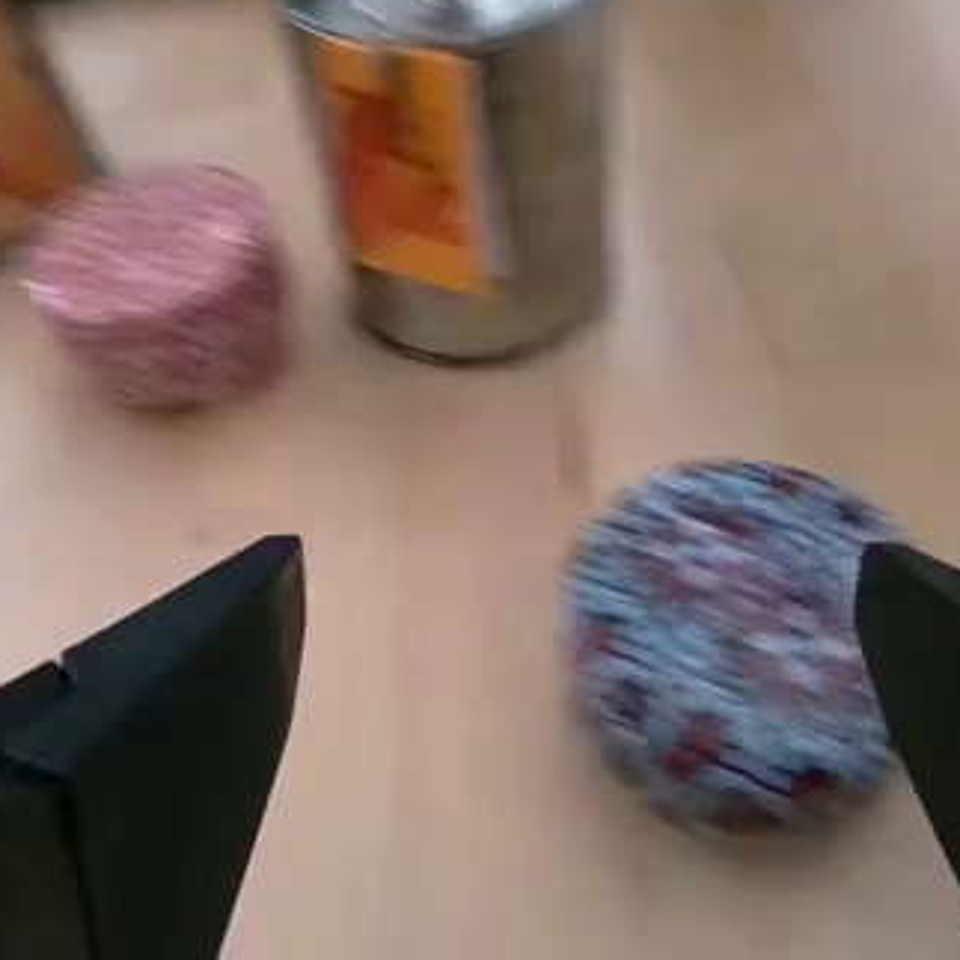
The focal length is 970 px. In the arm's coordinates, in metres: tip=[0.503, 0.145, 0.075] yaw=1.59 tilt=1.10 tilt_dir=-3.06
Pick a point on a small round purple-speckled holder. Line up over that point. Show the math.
Small round purple-speckled holder: pixel (723, 631)
Spot straight below the gripper: (620, 847)
Offset right in the picture ≈ 0.019 m
Offset up in the picture ≈ 0.020 m
Picture right, in the arm's axes = (cos(yaw), sin(yaw)) = (cos(1.59), sin(1.59)) = (-0.019, 1.000)
Picture up, in the arm's axes = (-sin(yaw), cos(yaw)) = (-1.000, -0.019)
Move = offset right * picture right + offset up * picture up = 0.019 * (-0.019, 1.000) + 0.020 * (-1.000, -0.019) = (-0.020, 0.019) m
Target = tip + move = (0.503, 0.145) + (-0.020, 0.019) = (0.483, 0.164) m
Distance to move = sqrt((-0.020)^2 + 0.019^2) = 0.028 m
Lined up already (within 0.02 m)? 0.028 >= 0.02, so no
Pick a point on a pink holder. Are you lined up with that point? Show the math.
Pink holder: pixel (164, 277)
Spot straight below the gripper: (620, 847)
Offset right in the picture ≈ -0.096 m
Offset up in the picture ≈ 0.118 m
Picture right, in the arm's axes = (cos(yaw), sin(yaw)) = (cos(1.59), sin(1.59)) = (-0.019, 1.000)
Picture up, in the arm's axes = (-sin(yaw), cos(yaw)) = (-1.000, -0.019)
Move = offset right * picture right + offset up * picture up = -0.096 * (-0.019, 1.000) + 0.118 * (-1.000, -0.019) = (-0.116, -0.098) m
Target = tip + move = (0.503, 0.145) + (-0.116, -0.098) = (0.387, 0.047) m
Distance to move = sqrt((-0.116)^2 + (-0.098)^2) = 0.152 m
Lined up (within 0.02 m)? 0.152 >= 0.02, so no
